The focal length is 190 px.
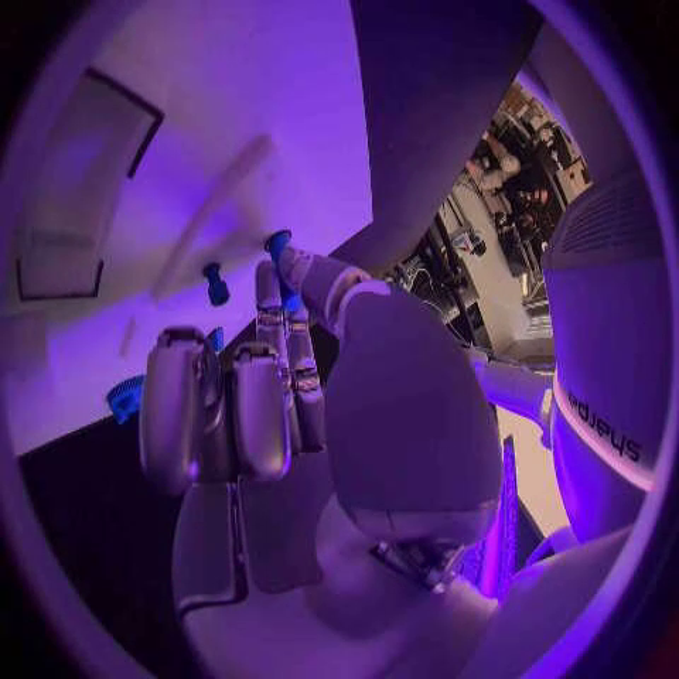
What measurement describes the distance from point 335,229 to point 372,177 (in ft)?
0.184

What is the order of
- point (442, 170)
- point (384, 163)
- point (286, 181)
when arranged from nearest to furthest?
point (286, 181) → point (384, 163) → point (442, 170)

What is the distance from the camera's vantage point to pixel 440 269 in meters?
0.538

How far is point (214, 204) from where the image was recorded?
0.239ft

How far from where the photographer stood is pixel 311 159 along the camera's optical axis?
0.090 m

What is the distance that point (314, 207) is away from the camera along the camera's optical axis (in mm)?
129

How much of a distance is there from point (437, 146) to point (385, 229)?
135 mm

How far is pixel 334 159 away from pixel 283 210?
0.137ft

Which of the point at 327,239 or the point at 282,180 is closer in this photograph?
the point at 282,180

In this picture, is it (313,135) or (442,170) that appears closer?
(313,135)

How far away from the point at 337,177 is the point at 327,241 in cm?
7.5

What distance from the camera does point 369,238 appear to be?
26.2cm

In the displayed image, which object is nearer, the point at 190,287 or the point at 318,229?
the point at 190,287

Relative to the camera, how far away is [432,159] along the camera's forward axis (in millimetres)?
151

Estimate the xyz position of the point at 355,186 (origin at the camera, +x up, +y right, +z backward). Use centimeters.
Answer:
(9.9, 1.7, -13.4)

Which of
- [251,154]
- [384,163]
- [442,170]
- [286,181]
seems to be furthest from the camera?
[442,170]

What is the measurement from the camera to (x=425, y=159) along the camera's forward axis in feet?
0.478

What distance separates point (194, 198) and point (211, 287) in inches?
1.89

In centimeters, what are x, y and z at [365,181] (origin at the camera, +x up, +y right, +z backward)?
(10.4, 2.6, -13.6)

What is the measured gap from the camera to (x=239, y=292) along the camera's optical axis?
15.9cm

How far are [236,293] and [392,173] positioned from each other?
0.169 m

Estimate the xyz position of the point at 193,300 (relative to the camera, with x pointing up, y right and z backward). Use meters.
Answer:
(0.024, -0.107, -0.119)

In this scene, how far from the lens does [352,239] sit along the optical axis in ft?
0.762
